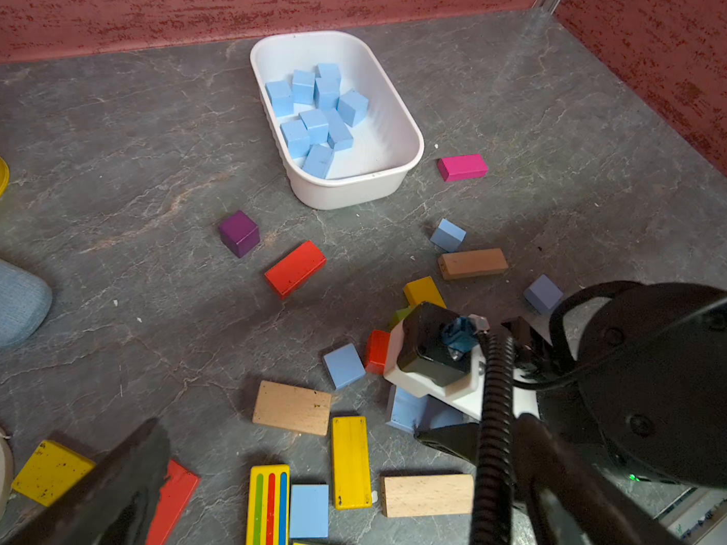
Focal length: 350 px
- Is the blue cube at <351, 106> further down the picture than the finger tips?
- No.
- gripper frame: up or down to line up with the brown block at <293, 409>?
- The gripper should go down.
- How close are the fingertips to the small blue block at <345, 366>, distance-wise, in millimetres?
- 227 mm from the fingertips.
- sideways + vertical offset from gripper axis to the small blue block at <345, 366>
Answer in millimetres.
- Move 5 mm right and 152 mm down.
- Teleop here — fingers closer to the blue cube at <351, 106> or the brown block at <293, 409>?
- That's the brown block.
